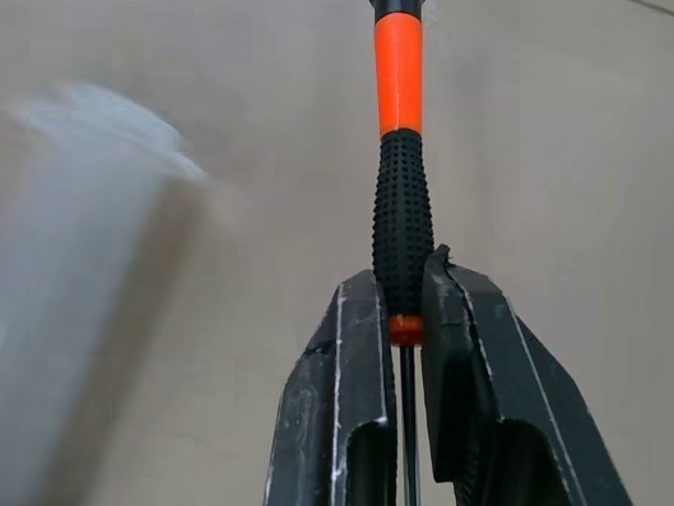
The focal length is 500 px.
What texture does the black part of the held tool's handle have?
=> It is covered in rows of small raised bumps.
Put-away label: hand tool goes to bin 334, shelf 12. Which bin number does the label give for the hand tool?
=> The label gives bin 334.
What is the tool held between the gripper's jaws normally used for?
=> It is normally used for turning screws.
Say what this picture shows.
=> Two dark, scuffed gripper jaws hold an orange-and-black screwdriver above a plain beige-grey surface, with a blurry pale object on the left.
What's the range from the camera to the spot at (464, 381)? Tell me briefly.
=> Its depth is about 6.8 cm.
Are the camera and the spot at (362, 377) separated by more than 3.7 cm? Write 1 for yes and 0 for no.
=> 1
